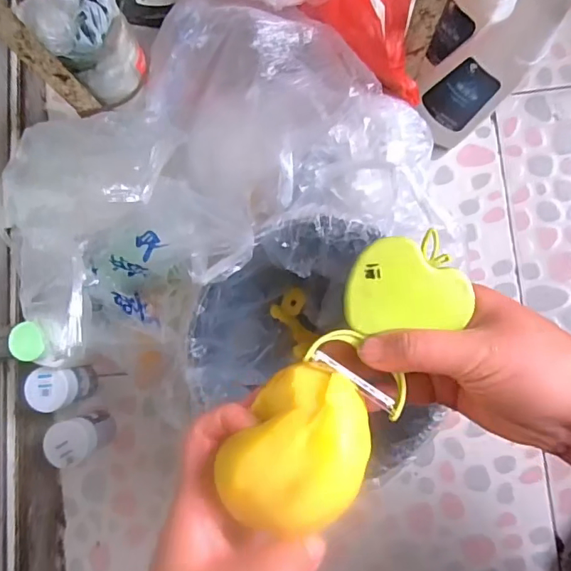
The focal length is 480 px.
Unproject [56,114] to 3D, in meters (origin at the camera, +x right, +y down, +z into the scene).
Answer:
(-0.325, -0.242, 0.663)

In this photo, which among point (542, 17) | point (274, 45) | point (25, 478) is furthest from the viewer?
point (25, 478)

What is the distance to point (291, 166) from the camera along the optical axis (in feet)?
1.55

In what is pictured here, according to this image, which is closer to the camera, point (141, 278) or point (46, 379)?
point (141, 278)

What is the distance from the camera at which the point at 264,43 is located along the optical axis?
489 mm

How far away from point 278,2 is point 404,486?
0.56 meters

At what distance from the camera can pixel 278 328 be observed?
0.55m

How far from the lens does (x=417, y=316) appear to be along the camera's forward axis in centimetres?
25.3

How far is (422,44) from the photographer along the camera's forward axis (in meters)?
0.47

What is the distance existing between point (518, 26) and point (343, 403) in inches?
15.65

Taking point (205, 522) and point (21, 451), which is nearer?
point (205, 522)

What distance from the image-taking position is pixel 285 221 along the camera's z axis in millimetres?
403

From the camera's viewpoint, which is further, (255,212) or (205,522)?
(255,212)

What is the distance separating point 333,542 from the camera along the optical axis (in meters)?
0.57

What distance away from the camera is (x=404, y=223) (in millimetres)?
397

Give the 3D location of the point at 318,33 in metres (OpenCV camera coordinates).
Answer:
(0.034, -0.261, 0.503)

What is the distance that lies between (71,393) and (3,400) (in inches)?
4.31

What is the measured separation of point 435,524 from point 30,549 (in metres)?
0.48

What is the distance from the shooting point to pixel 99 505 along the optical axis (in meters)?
0.60

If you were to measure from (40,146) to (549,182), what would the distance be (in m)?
0.60

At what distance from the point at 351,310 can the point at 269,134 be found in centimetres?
28.7

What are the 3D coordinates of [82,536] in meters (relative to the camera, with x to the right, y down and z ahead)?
(-0.259, 0.319, 0.598)

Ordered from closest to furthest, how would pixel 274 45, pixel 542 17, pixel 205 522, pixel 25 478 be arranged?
pixel 205 522 < pixel 542 17 < pixel 274 45 < pixel 25 478
